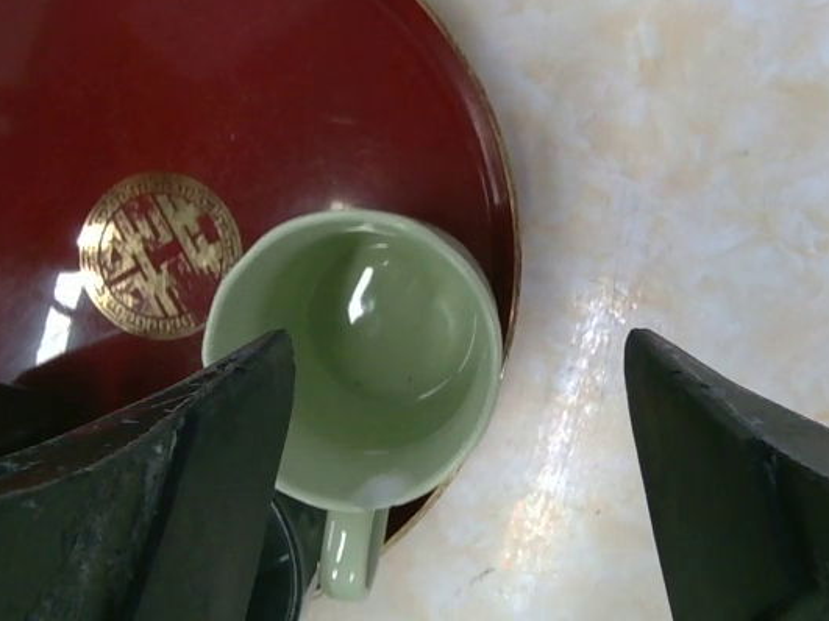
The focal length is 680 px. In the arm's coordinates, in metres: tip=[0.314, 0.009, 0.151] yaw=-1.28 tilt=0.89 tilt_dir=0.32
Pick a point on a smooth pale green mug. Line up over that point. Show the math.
Smooth pale green mug: pixel (353, 340)
Where the gripper would land: (471, 308)
Error right in the image ≈ -0.049 m
Error up in the image ≈ -0.014 m
Image right, in the arm's axes = (cos(yaw), sin(yaw)) = (cos(-1.28), sin(-1.28)) = (0.287, -0.958)
Image up, in the arm's axes = (-sin(yaw), cos(yaw)) = (0.958, 0.287)
Move = error right · image right + error up · image up = -0.049 · (0.287, -0.958) + (-0.014) · (0.958, 0.287) = (-0.027, 0.043) m
Target = tip + move = (0.314, 0.009) + (-0.027, 0.043) = (0.287, 0.052) m
Distance to move = √((-0.027)² + 0.043²) = 0.051 m
Lined up before the move (within 0.02 m)? 0.051 ≥ 0.02, so no
